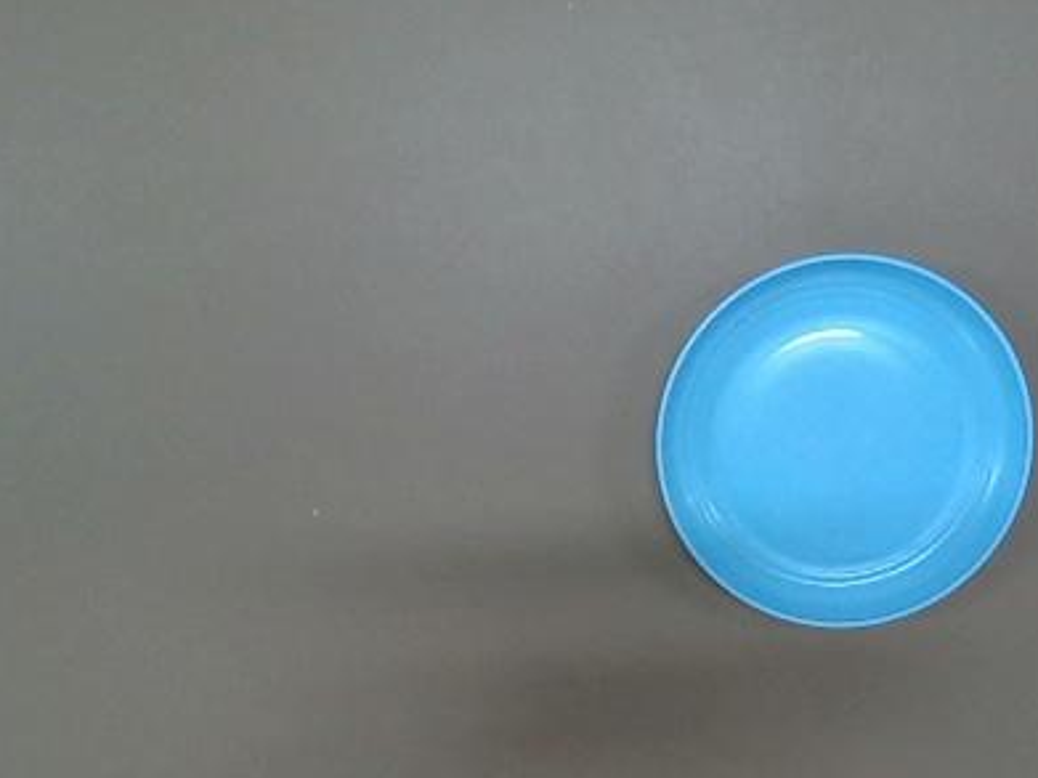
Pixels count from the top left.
[INFO] estimated width of the blue plate at (845, 415): 19.6 centimeters
[INFO] the blue plate at (845, 415) observed depth: 55.4 centimeters
